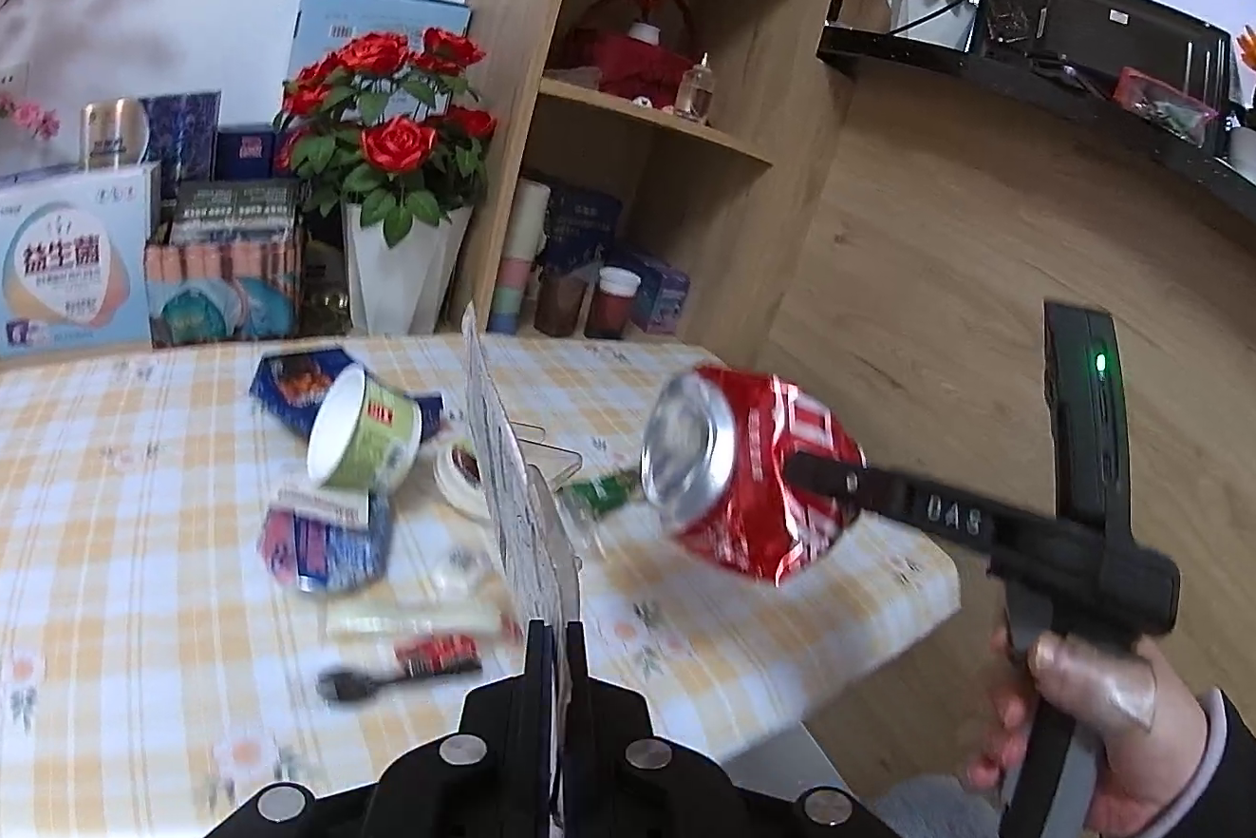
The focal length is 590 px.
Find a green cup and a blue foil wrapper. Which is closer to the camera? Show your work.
Green cup: pixel (367, 430), depth ≈ 36.7 cm
Blue foil wrapper: pixel (289, 383), depth ≈ 49.2 cm
Compare the depths: 36.7 < 49.2
Answer: green cup
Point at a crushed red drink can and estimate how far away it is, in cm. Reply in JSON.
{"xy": [721, 430], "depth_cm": 22.7}
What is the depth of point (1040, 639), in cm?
15.7
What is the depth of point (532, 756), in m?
0.08
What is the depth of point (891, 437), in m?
0.78
